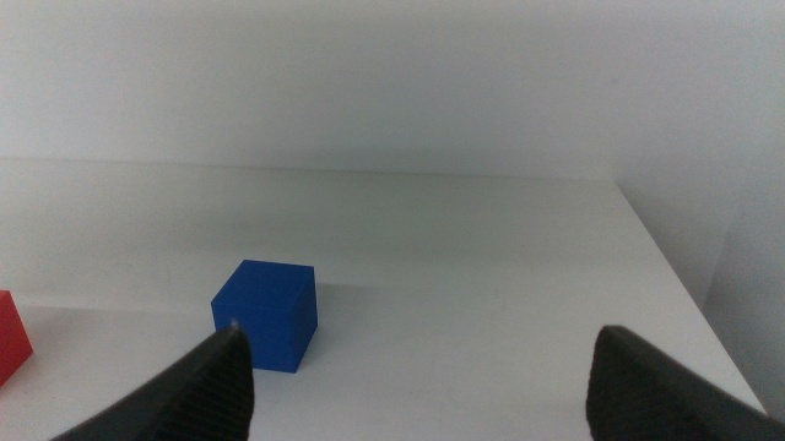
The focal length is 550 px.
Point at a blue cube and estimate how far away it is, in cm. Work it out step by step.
Position in the image: (265, 299)
Edge pixels: (259, 368), (269, 263)
Apparent size = √((269 - 259)² + (368 - 263)²) = 105 px
Physical size ≈ 6.9 cm
Distance from the camera = focal length · physical size / apparent size = 550 · 6.9 / 105 = 36.1 cm
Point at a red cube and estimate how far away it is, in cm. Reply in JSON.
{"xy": [17, 350], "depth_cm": 35.4}
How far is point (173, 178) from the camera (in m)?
0.631
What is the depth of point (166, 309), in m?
0.413
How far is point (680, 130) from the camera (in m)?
0.597
